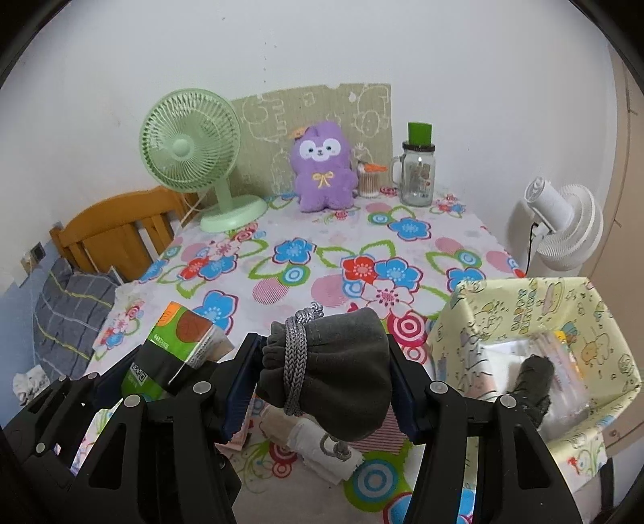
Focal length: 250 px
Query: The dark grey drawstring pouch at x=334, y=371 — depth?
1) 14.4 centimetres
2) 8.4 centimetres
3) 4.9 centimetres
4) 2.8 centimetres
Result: 2
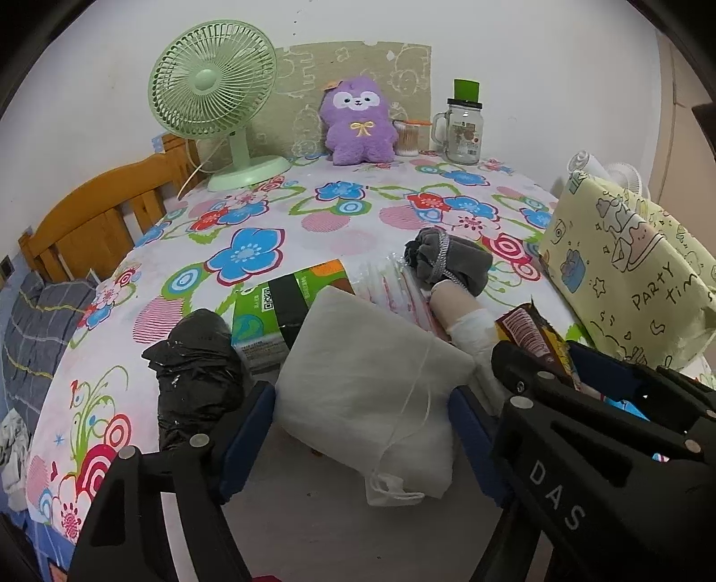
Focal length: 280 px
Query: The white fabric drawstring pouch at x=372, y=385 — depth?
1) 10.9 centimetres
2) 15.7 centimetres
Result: 1
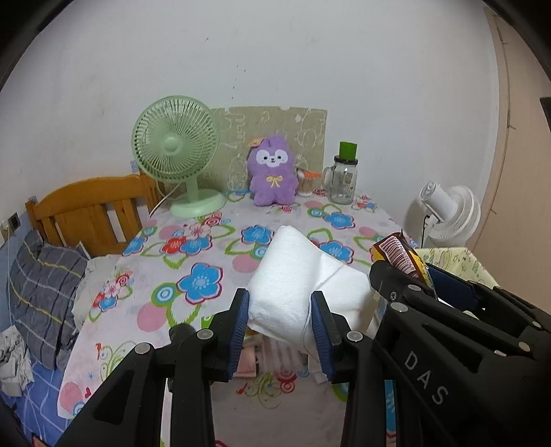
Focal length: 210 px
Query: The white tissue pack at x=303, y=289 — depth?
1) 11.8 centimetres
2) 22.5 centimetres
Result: 1
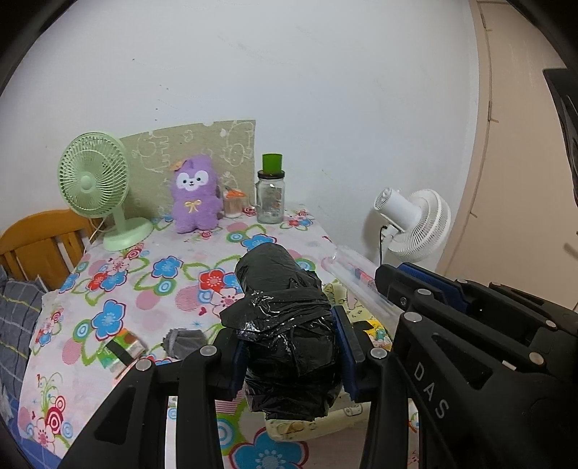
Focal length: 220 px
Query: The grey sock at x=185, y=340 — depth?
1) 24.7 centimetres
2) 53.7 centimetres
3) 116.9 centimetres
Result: 1
